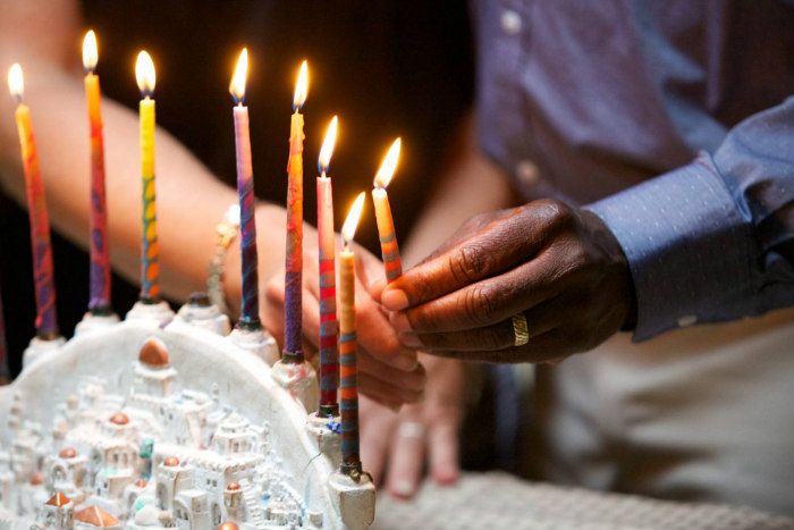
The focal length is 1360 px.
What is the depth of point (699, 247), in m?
0.874
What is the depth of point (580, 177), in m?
1.133
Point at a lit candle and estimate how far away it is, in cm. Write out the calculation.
Location: (327, 284)
Endpoints: (329, 415), (331, 120)
Size in the image = √((331 - 329)² + (415 - 120)²) = 295 px
Physical size ≈ 15.9 cm
Depth = focal length · physical size / size in the image = 1360 · 15.9 / 295 = 73.3 cm
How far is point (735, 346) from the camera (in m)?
1.143
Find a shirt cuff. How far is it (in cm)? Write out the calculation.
Location: (681, 247)
Endpoints: (662, 175), (699, 320)
Size in the image = √((699 - 662)² + (320 - 175)²) = 150 px
Physical size ≈ 9.6 cm
Depth = focal length · physical size / size in the image = 1360 · 9.6 / 150 = 87.0 cm
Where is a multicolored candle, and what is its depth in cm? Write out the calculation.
Location: (295, 227)
Endpoints: (290, 361), (304, 61)
Size in the image = √((304 - 290)² + (361 - 61)²) = 300 px
Physical size ≈ 16.6 cm
Depth = focal length · physical size / size in the image = 1360 · 16.6 / 300 = 75.3 cm
